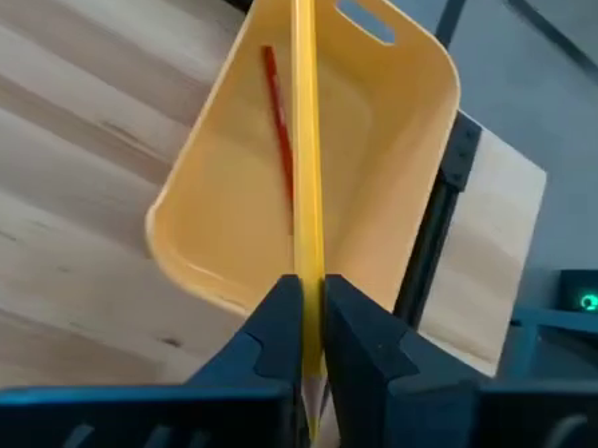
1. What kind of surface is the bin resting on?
A light wooden surface
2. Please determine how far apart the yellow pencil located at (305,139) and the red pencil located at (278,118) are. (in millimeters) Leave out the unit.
212
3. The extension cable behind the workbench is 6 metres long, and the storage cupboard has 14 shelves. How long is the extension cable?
The extension cable is 6 metres long.
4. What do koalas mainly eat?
Koalas mainly eat eucalyptus leaves.
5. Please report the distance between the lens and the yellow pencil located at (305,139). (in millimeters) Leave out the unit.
114
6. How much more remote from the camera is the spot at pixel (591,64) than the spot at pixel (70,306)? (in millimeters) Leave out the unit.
1546
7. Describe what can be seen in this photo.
A dark gripper holds a long yellow pencil above an open yellow-orange bin. A thin red stick-like object lies in the bin, which sits on a light wooden surface. To the right are a grey area and a dark device with a glowing green display.
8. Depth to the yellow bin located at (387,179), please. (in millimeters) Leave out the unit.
320
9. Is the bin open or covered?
Open, with no lid
